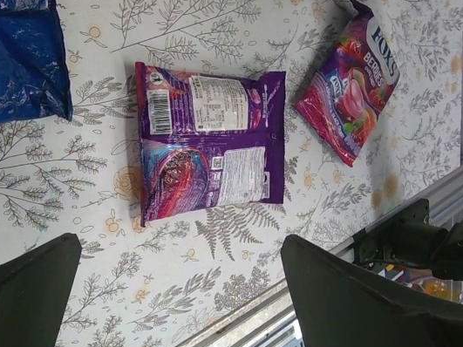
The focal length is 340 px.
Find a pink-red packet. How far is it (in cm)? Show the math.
Pixel: (350, 87)
Endpoints: (323, 138), (380, 27)
Apparent size = sqrt((380 - 323)**2 + (138 - 27)**2) = 125 px
Actual size ~ 14.5 cm
Depth = focal length * actual size / apparent size = 340 * 14.5 / 125 = 39.4 cm
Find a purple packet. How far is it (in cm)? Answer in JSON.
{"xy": [208, 149], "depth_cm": 29.8}
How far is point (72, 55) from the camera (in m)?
0.259
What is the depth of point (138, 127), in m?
0.295
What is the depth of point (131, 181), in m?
0.299
